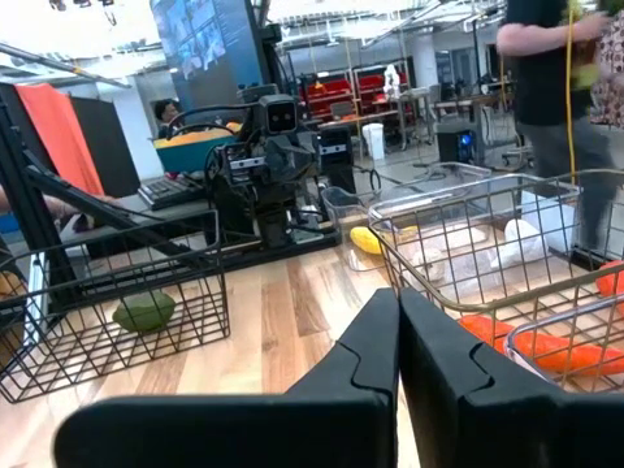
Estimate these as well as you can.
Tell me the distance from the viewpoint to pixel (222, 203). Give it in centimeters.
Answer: 106.3
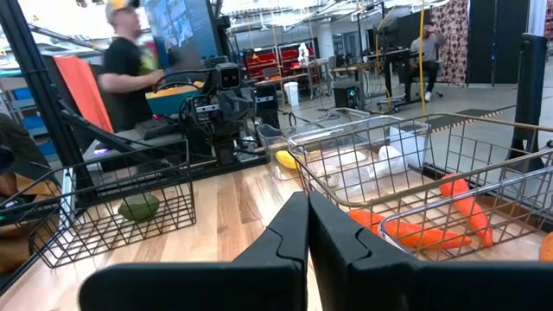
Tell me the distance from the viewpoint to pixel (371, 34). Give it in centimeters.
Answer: 498.8
